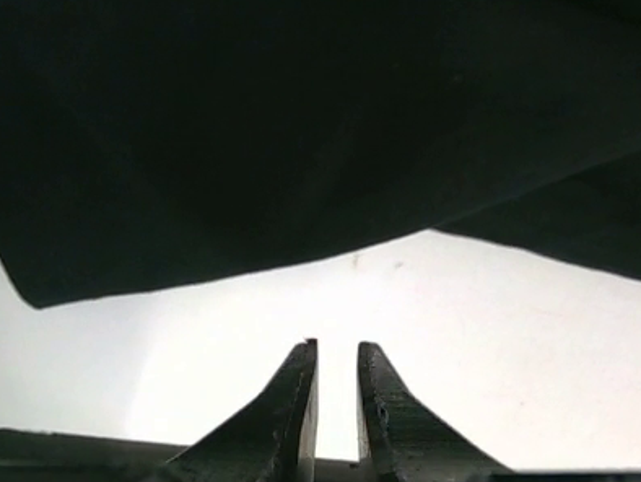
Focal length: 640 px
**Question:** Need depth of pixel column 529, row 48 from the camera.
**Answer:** 6.7 in

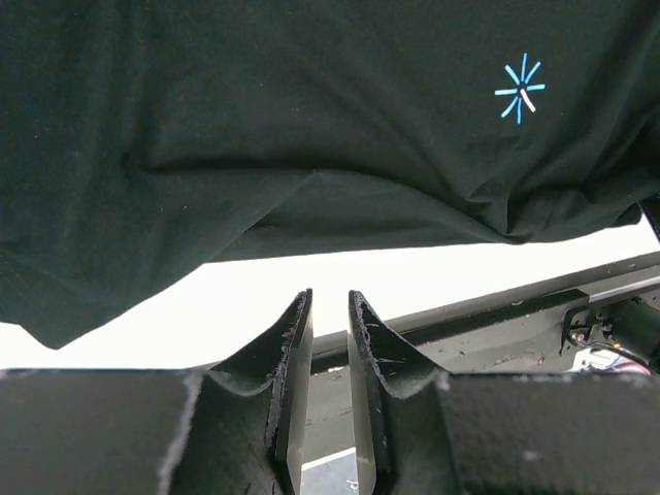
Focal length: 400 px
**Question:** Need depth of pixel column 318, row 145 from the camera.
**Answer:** 11.0 in

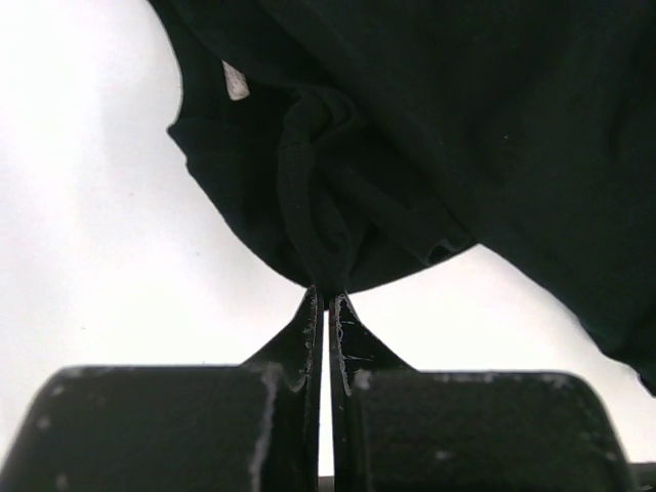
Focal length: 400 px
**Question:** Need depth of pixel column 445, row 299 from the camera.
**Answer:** 10.8 in

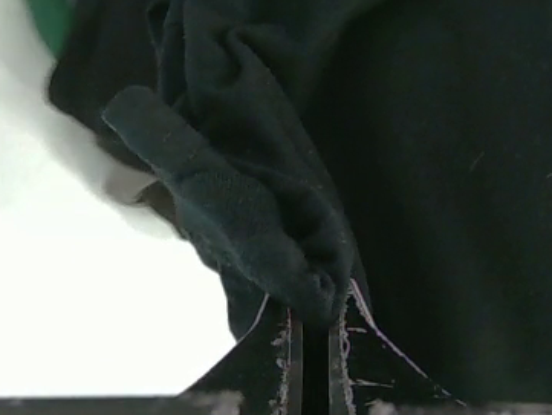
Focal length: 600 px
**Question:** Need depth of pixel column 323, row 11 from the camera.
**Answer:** 6.7 in

